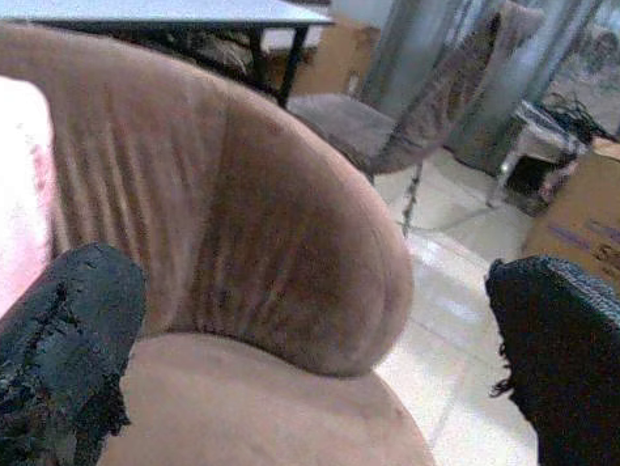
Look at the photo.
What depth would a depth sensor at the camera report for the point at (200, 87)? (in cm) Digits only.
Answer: 70.0
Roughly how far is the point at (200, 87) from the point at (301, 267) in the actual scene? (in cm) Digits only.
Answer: 27.6
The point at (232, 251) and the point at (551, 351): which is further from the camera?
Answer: point at (232, 251)
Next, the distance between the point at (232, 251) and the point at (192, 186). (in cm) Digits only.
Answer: 10.3
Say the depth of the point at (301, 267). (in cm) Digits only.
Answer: 71.3
